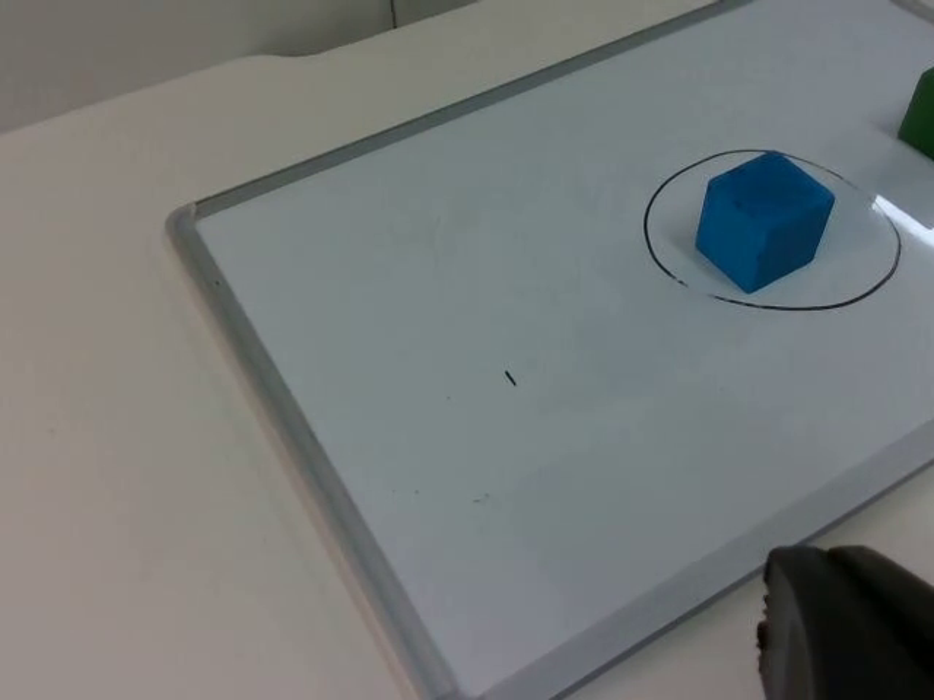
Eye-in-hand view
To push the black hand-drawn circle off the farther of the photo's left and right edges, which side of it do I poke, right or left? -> right
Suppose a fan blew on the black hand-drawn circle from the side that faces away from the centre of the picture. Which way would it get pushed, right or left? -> left
